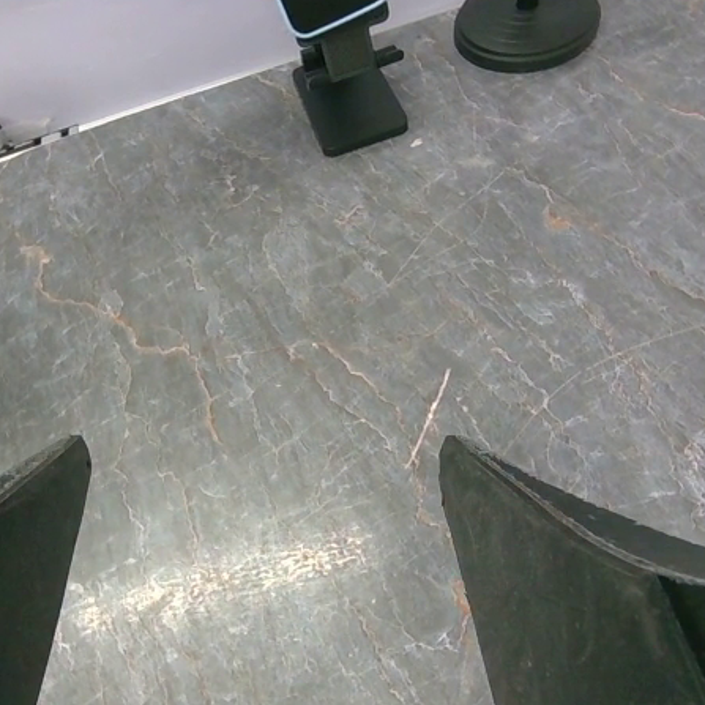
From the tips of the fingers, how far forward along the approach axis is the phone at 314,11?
0.366 m.
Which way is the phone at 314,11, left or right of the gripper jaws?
Right.
